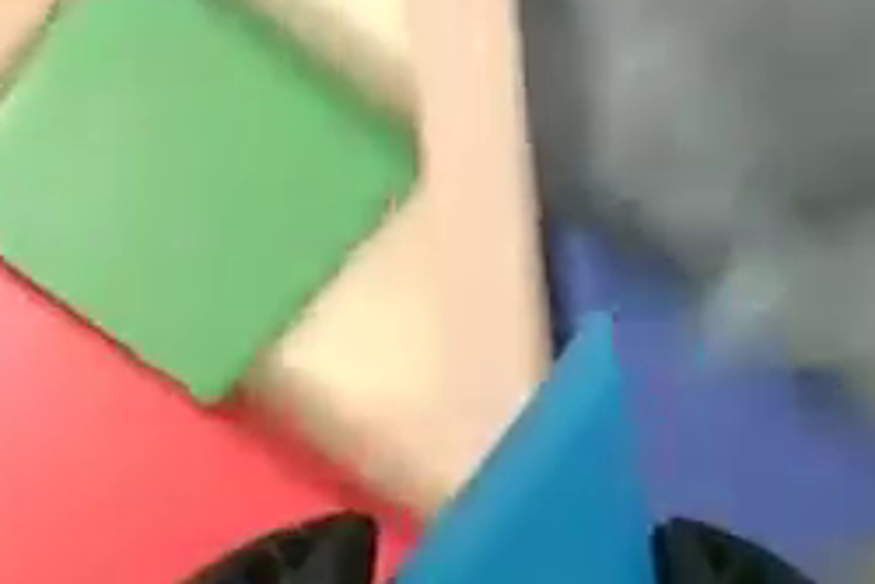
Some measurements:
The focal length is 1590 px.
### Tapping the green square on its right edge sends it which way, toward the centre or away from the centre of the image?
away from the centre

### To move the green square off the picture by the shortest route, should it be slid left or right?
left

